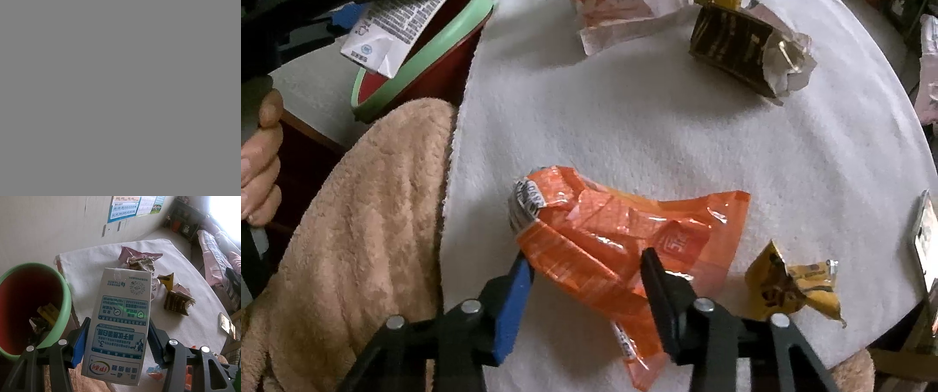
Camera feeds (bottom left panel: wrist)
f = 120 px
Input: The spot at pixel [184, 283] is how far from the green-rimmed red bin at [61, 285]?
Output: Approximately 38.5 cm.
Input: Depth difference? the spot at pixel [184, 283] vs. the green-rimmed red bin at [61, 285].
Output: Approximately 15.2 cm.
Input: Which is closer to where the photo was taken from, the spot at pixel [114, 211] or the spot at pixel [160, 381]?
Output: The spot at pixel [160, 381].
Input: I'm trying to figure out if the spot at pixel [108, 213] or the spot at pixel [190, 230] is closer to the camera. Which?
Output: The spot at pixel [108, 213].
Input: How far back from the spot at pixel [74, 358] is the spot at pixel [88, 200] along the optical axis?
Output: Approximately 31.4 cm.
Input: How far do you reckon the spot at pixel [88, 200] is from the spot at pixel [114, 211]?
Output: Approximately 24.3 cm.
